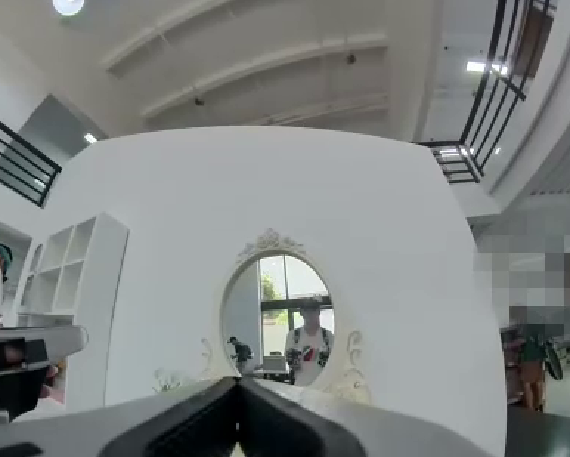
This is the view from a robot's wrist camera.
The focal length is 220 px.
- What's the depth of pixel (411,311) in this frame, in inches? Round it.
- Maybe 30 in.
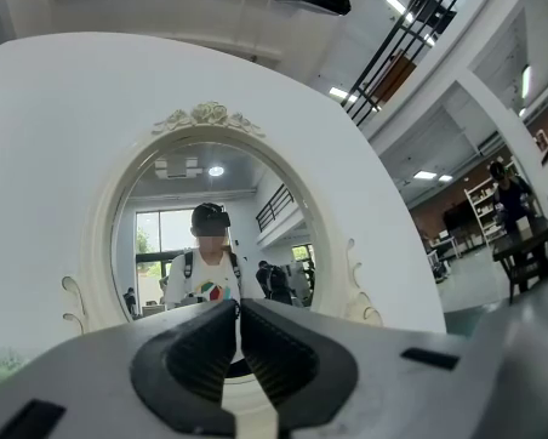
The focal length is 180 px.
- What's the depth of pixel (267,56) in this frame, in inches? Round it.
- Maybe 142 in.
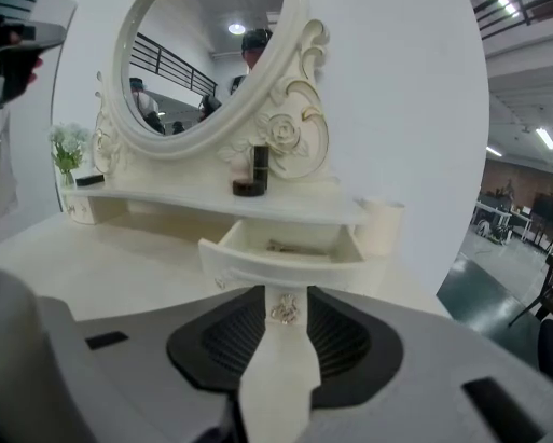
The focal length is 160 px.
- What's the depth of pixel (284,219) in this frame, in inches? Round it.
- Maybe 7 in.
